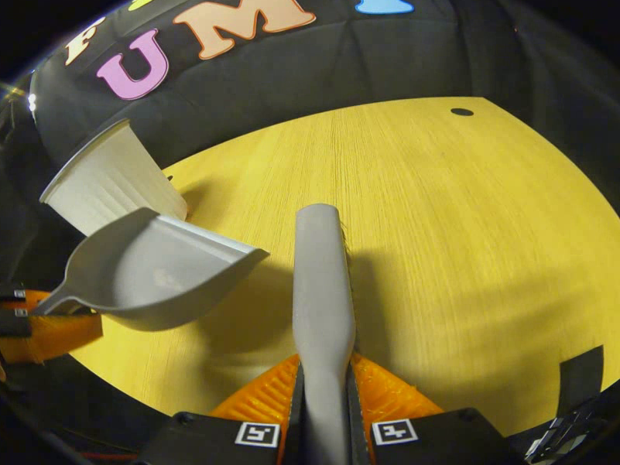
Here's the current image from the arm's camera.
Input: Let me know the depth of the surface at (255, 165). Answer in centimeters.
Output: 44.4
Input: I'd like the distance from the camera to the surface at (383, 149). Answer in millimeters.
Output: 367
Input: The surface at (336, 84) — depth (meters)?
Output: 0.469
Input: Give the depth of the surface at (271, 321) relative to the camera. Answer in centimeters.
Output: 21.4
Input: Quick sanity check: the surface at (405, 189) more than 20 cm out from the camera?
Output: Yes.
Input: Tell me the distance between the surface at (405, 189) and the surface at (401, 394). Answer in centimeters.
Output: 26.2
